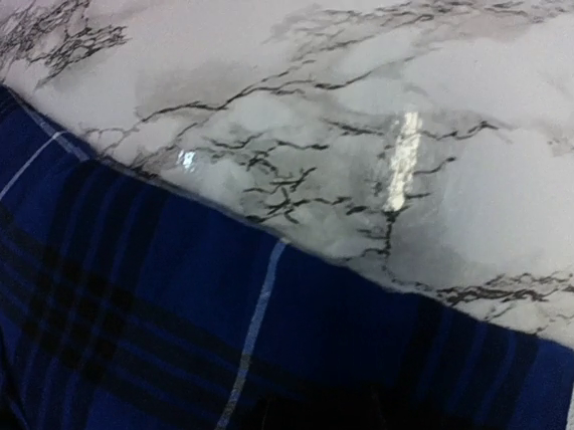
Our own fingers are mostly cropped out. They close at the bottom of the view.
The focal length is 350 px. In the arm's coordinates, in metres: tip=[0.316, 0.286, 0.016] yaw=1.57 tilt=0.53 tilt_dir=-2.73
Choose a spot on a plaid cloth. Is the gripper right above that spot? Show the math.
Plaid cloth: at (155, 313)
Going straight down, the gripper lands at: (317, 413)
Error right in the image ≈ -0.050 m
Error up in the image ≈ 0.029 m
Image right, in the arm's axes = (cos(yaw), sin(yaw)) = (cos(1.57), sin(1.57)) = (0.001, 1.000)
Image up, in the arm's axes = (-sin(yaw), cos(yaw)) = (-1.000, 0.001)
Move = error right · image right + error up · image up = -0.050 · (0.001, 1.000) + 0.029 · (-1.000, 0.001) = (-0.029, -0.050) m
Goal = tip + move = (0.316, 0.286) + (-0.029, -0.050) = (0.287, 0.236) m
Length of the move = √((-0.029)² + (-0.050)²) = 0.058 m
Lined up (within 0.02 m)? 0.058 ≥ 0.02, so no
